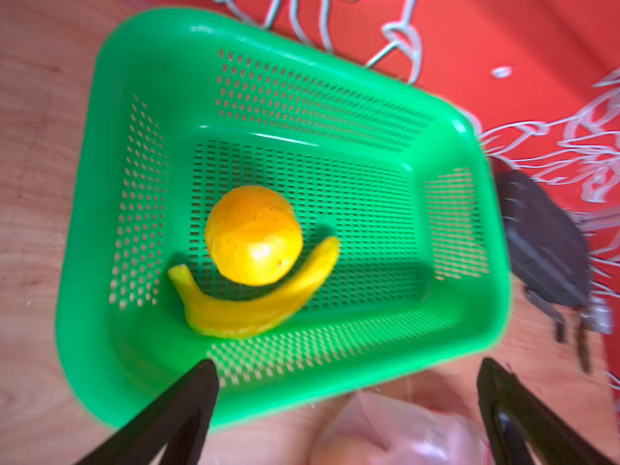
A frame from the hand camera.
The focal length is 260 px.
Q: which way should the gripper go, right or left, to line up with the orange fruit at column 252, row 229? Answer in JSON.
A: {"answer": "left"}
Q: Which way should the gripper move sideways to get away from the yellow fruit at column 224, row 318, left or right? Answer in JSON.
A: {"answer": "right"}
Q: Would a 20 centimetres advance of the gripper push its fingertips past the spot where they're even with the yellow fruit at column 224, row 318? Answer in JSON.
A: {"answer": true}
